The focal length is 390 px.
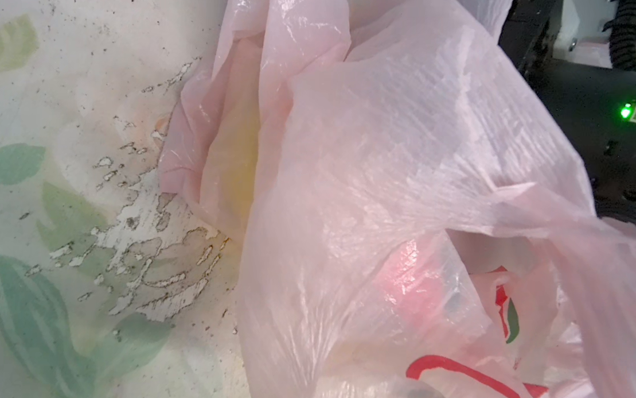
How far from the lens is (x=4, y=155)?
162 mm

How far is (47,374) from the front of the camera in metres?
0.149

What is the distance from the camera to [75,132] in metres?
0.181

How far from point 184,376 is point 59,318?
0.060 m

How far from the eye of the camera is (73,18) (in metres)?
0.196

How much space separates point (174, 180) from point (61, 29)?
0.087 m

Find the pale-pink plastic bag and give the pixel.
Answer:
(390, 137)

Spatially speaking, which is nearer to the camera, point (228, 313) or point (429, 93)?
point (429, 93)

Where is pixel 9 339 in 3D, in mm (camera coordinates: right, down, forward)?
(-124, 52, 145)

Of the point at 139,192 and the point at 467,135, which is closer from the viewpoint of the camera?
the point at 467,135

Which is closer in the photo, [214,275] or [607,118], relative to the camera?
[607,118]

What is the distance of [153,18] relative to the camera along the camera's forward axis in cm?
22.3

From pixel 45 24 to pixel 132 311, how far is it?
0.448 ft

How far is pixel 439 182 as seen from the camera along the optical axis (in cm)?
11.3

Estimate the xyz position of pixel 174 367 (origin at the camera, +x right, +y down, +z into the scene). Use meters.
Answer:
(-0.069, 0.076, 0.177)

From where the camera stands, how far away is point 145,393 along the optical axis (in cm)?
16.7

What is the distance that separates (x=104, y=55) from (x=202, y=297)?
0.128 meters

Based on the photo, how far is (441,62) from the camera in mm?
121
